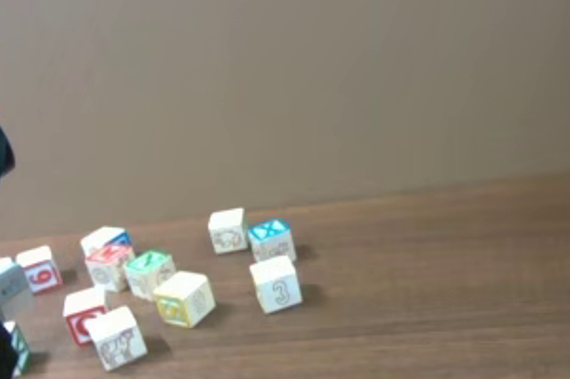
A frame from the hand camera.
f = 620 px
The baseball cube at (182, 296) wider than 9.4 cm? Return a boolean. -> false
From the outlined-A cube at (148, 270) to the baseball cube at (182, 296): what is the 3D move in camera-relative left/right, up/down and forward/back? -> right 4.1 cm, down 1.6 cm, back 4.4 cm
